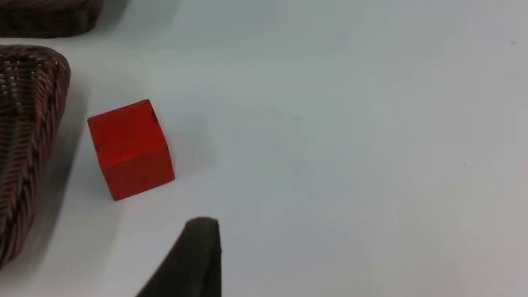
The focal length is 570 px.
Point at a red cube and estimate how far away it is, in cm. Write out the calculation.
Pixel: (130, 148)
Edges: (118, 109), (145, 190)
Apparent size = sqrt((145 - 118)^2 + (190 - 109)^2) = 85 px
True size: about 6.6 cm
Depth = focal length * true size / apparent size = 570 * 6.6 / 85 = 44.3 cm
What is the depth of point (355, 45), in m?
0.537
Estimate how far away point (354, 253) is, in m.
0.405
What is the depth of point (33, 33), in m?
0.550
